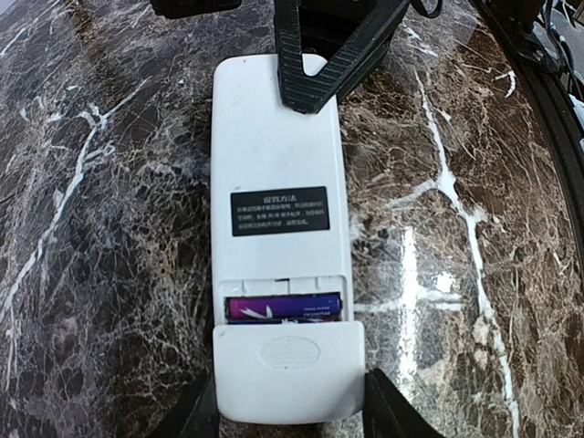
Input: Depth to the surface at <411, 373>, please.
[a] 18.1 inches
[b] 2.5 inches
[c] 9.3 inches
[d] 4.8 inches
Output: d
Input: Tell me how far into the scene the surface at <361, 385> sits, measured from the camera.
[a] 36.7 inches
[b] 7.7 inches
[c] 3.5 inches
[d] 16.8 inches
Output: c
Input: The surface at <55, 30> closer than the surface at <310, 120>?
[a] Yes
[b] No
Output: b
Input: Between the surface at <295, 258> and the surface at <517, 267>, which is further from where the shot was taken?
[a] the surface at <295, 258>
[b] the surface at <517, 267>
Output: b
